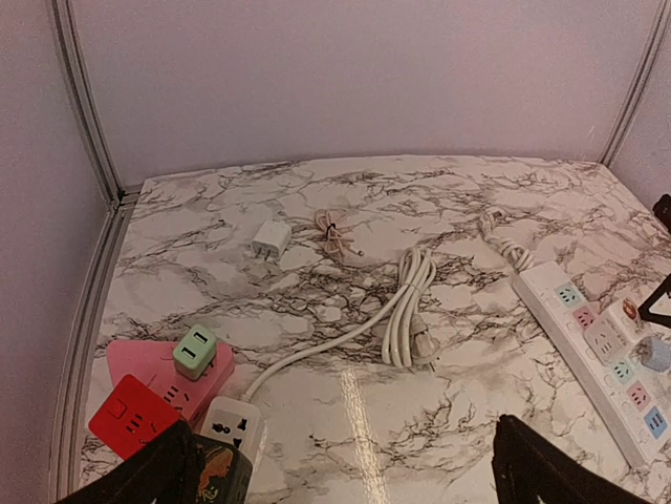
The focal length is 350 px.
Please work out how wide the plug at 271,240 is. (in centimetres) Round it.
approx. 4cm
